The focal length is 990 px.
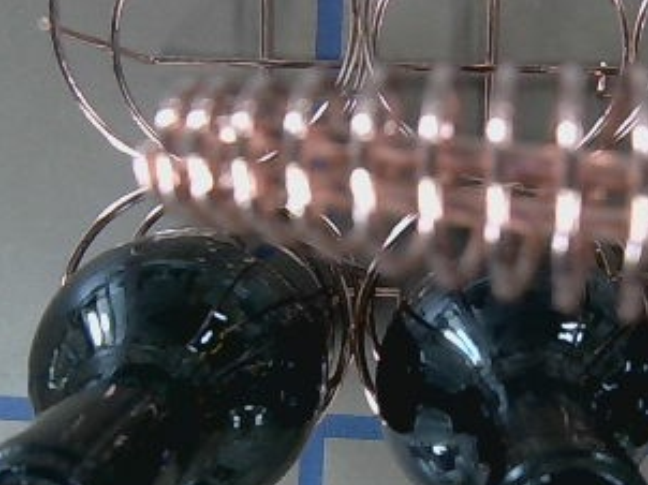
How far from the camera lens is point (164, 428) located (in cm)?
17.8

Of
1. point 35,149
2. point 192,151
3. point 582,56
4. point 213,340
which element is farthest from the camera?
point 35,149

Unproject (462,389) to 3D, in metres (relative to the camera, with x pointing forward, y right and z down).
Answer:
(0.223, 0.031, 0.033)

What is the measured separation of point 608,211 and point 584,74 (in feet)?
1.100

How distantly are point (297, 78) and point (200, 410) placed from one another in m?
0.216

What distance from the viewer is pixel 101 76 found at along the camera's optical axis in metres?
0.403

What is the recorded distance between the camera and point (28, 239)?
16.13 inches

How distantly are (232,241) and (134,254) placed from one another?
0.024 meters

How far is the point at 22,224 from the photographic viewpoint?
0.409 meters

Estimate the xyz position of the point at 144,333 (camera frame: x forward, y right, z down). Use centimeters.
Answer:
(22.8, -4.0, 2.1)

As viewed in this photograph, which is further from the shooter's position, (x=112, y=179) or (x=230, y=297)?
(x=112, y=179)

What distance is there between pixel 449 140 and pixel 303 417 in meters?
0.176

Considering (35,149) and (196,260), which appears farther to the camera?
(35,149)

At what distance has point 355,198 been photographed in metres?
0.082

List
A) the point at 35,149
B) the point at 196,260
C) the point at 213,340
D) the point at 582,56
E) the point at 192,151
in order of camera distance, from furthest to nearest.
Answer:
the point at 35,149 → the point at 582,56 → the point at 196,260 → the point at 213,340 → the point at 192,151

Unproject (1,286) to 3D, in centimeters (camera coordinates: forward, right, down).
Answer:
(41.2, -12.8, 1.8)

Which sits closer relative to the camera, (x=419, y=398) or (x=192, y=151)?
(x=192, y=151)

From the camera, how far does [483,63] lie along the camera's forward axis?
386 millimetres

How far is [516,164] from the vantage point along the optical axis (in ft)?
0.201

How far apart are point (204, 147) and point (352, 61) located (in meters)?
0.293

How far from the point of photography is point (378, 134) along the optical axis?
8.3 cm

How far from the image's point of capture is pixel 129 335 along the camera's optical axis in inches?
9.06
